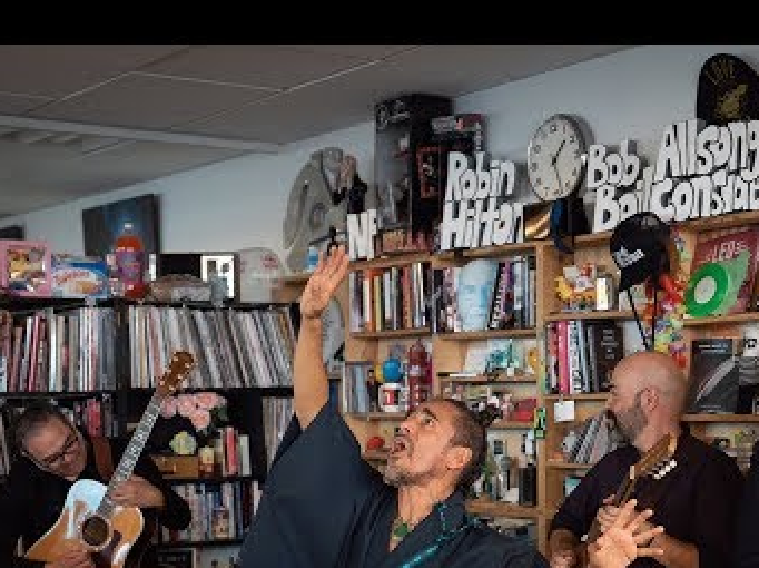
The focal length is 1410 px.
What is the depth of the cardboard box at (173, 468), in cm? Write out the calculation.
Endpoints: (155, 465), (199, 466)
Physical size ≈ 20.5 cm
Size in the image = √((199 - 155)² + (466 - 465)²) = 44 px
Depth = focal length × physical size / size in the image = 1410 × 20.5 / 44 = 656.9 cm
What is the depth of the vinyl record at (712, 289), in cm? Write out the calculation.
Endpoints: (712, 261), (712, 316)
Physical size ≈ 21.3 cm
Size in the image = 316 - 261 = 55 px
Depth = focal length × physical size / size in the image = 1410 × 21.3 / 55 = 546.1 cm
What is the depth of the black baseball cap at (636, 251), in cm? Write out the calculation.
Endpoints: (641, 212), (640, 285)
Physical size ≈ 28.3 cm
Size in the image = √((641 - 640)² + (285 - 212)²) = 73 px
Depth = focal length × physical size / size in the image = 1410 × 28.3 / 73 = 546.6 cm
